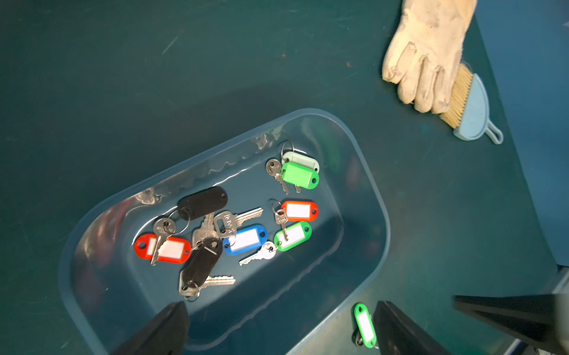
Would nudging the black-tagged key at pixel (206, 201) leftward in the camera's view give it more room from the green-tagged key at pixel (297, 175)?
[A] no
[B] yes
[B]
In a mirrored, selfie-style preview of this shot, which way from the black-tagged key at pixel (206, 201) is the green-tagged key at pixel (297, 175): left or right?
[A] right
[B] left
[B]
